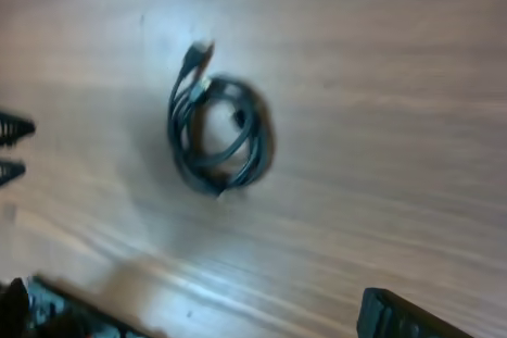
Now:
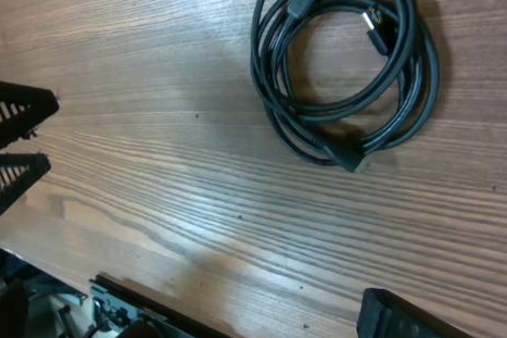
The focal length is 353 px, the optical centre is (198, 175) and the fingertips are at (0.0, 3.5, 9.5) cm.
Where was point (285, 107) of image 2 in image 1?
[184, 153]
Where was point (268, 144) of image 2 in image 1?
[171, 176]
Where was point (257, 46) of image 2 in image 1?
[171, 113]
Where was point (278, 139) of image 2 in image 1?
[177, 174]
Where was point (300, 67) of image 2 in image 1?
[195, 132]
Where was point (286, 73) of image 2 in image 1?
[186, 133]
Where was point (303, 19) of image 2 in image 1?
[197, 102]
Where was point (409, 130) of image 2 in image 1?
[251, 177]
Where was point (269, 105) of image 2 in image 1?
[175, 151]
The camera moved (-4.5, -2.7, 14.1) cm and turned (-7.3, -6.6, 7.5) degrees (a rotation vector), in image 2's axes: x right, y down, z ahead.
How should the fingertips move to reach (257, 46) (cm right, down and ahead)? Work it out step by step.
In image 1: (171, 113)
Lens distortion: small
Corrected for the turn = (171, 113) rotated by (7.3, 6.6, -7.5) degrees = (200, 67)
Disparity in x = 200 - 257 = -57 px
Pixels from centre = 200 - 198 = 2 px
Depth = (focal length * move right - pixels from centre * move ahead) / disparity = (353 * (-4.5) - 2 * 14.1) / (-57) = (-1588.5 - 28.2) / (-57) = -1616.7 / (-57) = 28.4 cm
Right of the camera = (x - centre x) * depth / focal length = (257 - 198) * 28.4 / 353 = 4.7 cm
Down from the camera = (y - centre y) * depth / focal length = (46 - 175) * 28.4 / 353 = -10.4 cm
From the fingertips = (right, down, depth) - fingertips = (4.7, -10.4, 28.4) - (0.0, 3.5, 9.5) = (4.7, -13.9, 18.9) cm
If I closed now, would that point be between the fingertips? no
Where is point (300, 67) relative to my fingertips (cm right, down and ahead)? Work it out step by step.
In image 1: (195, 132)
Lens distortion: small
Corrected for the turn = (195, 132) rotated by (7.3, 6.6, -7.5) degrees = (227, 83)
Disparity in x = 227 - 300 = -73 px
Pixels from centre = 227 - 198 = 29 px
Depth = (focal length * move right - pixels from centre * move ahead) / disparity = (353 * (-4.5) - 29 * 14.1) / (-73) = (-1588.5 - 408.9) / (-73) = -1997.4 / (-73) = 27.4 cm
Right of the camera = (x - centre x) * depth / focal length = (300 - 198) * 27.4 / 353 = 7.9 cm
Down from the camera = (y - centre y) * depth / focal length = (67 - 175) * 27.4 / 353 = -8.4 cm
From the fingertips = (right, down, depth) - fingertips = (7.9, -8.4, 27.4) - (0.0, 3.5, 9.5) = (7.9, -11.9, 17.9) cm
If I closed now, would that point be between the fingertips? no
